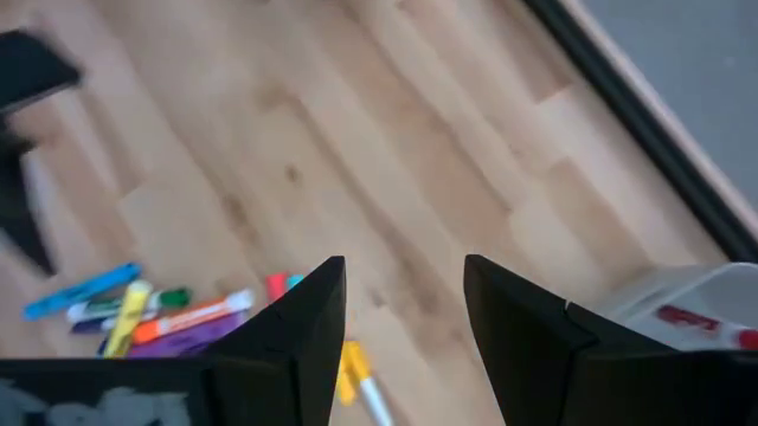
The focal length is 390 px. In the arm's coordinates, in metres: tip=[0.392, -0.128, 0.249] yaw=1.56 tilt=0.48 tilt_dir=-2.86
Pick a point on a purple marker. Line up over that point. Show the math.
Purple marker: at (185, 342)
Where the gripper would land: (429, 256)
Gap right in the image ≈ -0.227 m
Gap up in the image ≈ -0.081 m
Image right, in the arm's axes = (cos(yaw), sin(yaw)) = (cos(1.56), sin(1.56)) = (0.011, 1.000)
Image up, in the arm's axes = (-sin(yaw), cos(yaw)) = (-1.000, 0.011)
Move = gap right * image right + gap up * image up = -0.227 * (0.011, 1.000) + (-0.081) * (-1.000, 0.011) = (0.079, -0.228) m
Goal = tip + move = (0.392, -0.128) + (0.079, -0.228) = (0.471, -0.356) m
Distance to move = sqrt(0.079^2 + (-0.228)^2) = 0.241 m
Lined up before moving (within 0.02 m)? 0.241 >= 0.02, so no
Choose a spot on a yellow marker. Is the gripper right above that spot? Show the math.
Yellow marker: at (137, 290)
Where the gripper would land: (429, 256)
Gap right in the image ≈ -0.262 m
Gap up in the image ≈ -0.032 m
Image right, in the arm's axes = (cos(yaw), sin(yaw)) = (cos(1.56), sin(1.56)) = (0.011, 1.000)
Image up, in the arm's axes = (-sin(yaw), cos(yaw)) = (-1.000, 0.011)
Move = gap right * image right + gap up * image up = -0.262 * (0.011, 1.000) + (-0.032) * (-1.000, 0.011) = (0.029, -0.262) m
Goal = tip + move = (0.392, -0.128) + (0.029, -0.262) = (0.421, -0.390) m
Distance to move = sqrt(0.029^2 + (-0.262)^2) = 0.264 m
Lined up (within 0.02 m)? 0.264 >= 0.02, so no
